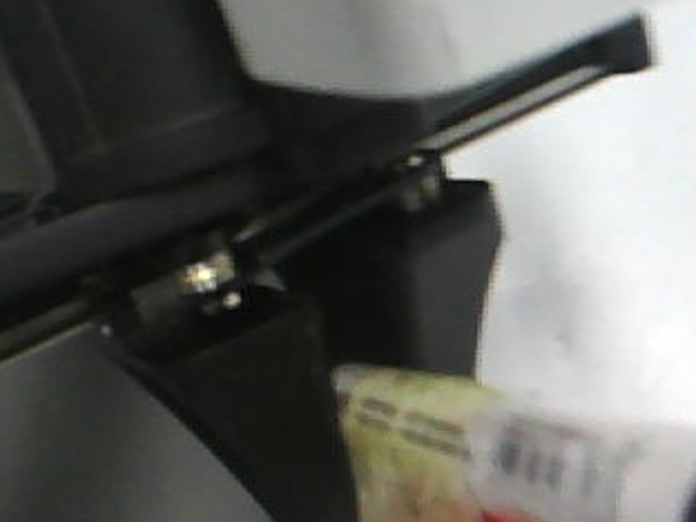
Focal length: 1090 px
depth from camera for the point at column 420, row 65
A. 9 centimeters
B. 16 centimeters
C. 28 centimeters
A
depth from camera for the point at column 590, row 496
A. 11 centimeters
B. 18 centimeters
A
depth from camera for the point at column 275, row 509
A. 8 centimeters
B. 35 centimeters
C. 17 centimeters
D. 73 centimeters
C
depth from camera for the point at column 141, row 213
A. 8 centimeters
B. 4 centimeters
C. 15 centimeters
C
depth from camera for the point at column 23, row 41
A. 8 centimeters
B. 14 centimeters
B
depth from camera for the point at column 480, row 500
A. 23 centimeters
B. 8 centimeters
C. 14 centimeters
C
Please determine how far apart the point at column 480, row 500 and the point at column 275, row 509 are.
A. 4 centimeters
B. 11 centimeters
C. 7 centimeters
A
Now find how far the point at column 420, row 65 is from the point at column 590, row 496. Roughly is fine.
5 centimeters
